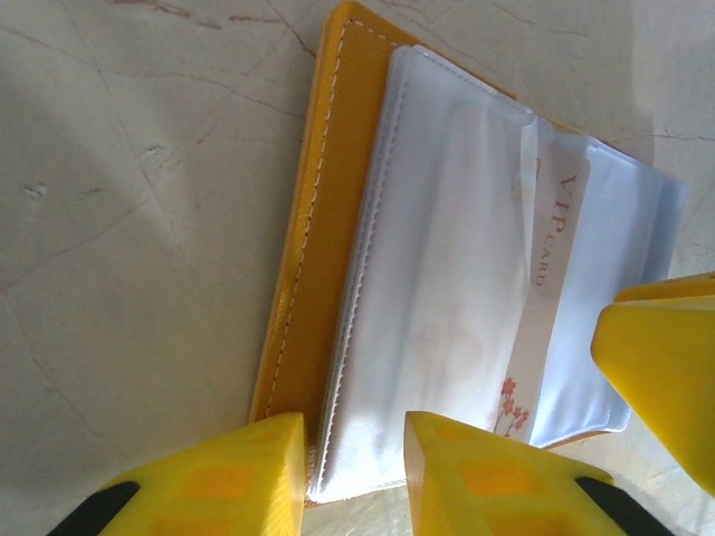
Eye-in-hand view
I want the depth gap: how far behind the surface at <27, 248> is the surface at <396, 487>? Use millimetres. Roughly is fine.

About 54 mm.

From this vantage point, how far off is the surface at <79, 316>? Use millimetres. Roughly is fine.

About 70 mm.

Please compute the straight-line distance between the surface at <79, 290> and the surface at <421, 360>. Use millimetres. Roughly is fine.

About 70 mm.

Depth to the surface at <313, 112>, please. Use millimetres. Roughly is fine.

About 81 mm.

